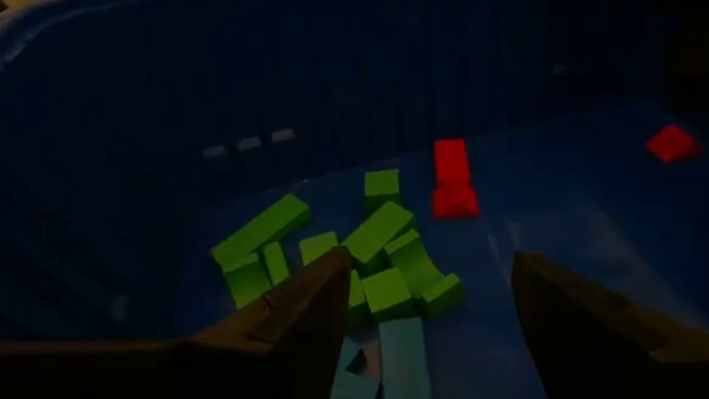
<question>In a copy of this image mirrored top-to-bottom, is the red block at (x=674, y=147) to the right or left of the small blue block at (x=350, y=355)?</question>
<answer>right</answer>
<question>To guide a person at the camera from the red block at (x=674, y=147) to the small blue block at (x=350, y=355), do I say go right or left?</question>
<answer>left</answer>
